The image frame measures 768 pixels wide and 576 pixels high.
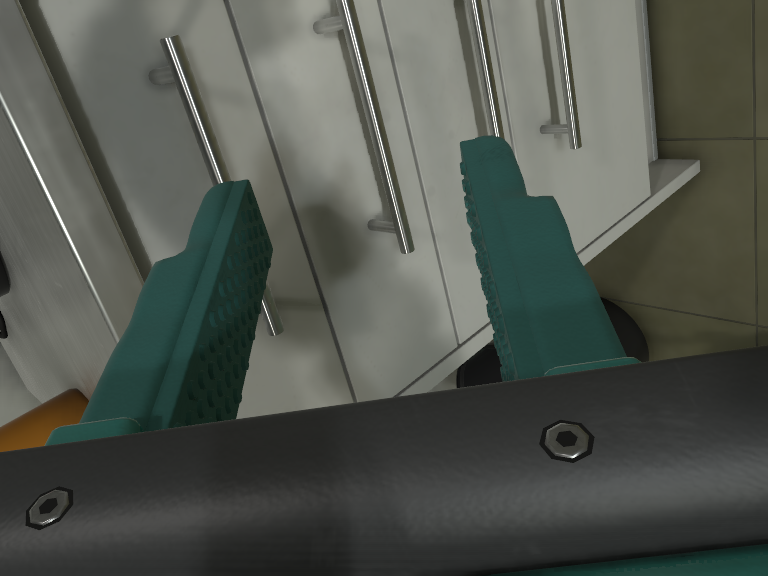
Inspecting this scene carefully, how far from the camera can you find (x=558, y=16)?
0.617 m

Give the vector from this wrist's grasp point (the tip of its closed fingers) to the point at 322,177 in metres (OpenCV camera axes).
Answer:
(-0.043, -0.066, 0.361)

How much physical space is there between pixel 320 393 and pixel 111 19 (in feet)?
1.024

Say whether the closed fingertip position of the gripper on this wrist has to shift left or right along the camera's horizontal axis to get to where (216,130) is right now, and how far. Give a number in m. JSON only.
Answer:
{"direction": "left", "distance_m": 0.109}

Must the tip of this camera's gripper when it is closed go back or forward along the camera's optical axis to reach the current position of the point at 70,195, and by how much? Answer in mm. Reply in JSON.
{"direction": "forward", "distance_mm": 202}

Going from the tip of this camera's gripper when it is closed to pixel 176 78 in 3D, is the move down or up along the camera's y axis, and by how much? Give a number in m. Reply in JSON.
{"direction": "up", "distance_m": 0.102}

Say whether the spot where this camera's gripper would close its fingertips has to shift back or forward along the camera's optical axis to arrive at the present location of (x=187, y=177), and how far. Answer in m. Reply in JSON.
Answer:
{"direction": "forward", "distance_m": 0.287}

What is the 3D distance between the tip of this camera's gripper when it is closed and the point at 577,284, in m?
0.068

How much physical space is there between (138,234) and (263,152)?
0.109 meters

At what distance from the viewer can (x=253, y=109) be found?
46.3 centimetres

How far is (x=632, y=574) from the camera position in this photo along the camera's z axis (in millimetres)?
49

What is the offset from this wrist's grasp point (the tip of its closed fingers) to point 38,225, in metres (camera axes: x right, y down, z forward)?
(-0.199, -0.016, 0.235)

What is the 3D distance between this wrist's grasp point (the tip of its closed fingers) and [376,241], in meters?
0.410

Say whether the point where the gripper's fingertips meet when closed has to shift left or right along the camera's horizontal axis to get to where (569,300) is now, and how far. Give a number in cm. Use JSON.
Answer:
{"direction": "right", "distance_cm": 3.2}

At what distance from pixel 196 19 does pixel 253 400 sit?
0.272 metres

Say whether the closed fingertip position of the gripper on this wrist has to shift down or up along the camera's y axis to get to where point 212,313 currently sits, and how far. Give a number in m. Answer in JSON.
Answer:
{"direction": "down", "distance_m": 0.025}

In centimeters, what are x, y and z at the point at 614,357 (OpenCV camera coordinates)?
(2.9, 0.9, 8.3)

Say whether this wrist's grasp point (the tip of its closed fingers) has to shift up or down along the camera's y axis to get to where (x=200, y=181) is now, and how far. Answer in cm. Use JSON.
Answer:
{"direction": "up", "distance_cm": 5.2}

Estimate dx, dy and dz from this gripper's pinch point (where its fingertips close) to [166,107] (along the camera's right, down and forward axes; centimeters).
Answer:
(-13.5, -9.5, 27.0)

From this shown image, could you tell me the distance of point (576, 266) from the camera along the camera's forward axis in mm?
100
